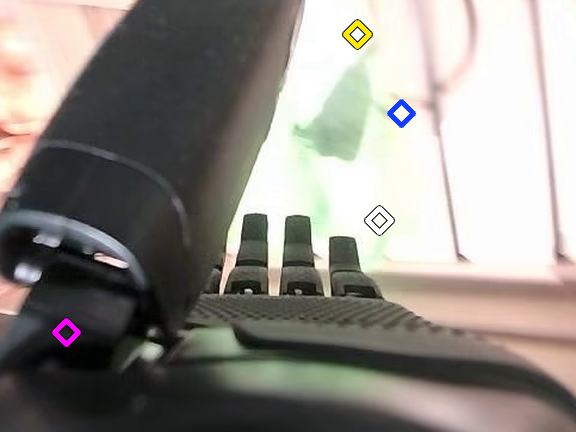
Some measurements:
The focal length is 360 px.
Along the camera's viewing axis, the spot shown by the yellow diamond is 0.314 metres out.
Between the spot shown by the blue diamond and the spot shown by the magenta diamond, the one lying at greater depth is the spot shown by the blue diamond.
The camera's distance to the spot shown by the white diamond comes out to 0.374 metres.
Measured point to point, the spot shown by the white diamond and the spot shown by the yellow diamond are 0.179 metres apart.
